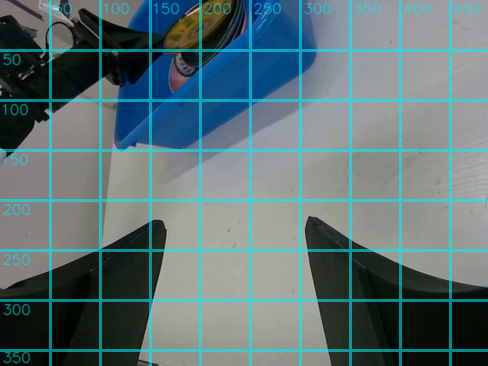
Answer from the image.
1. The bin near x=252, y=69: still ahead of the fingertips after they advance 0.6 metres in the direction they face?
No.
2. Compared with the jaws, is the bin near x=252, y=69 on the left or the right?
Pretty sure it's right.
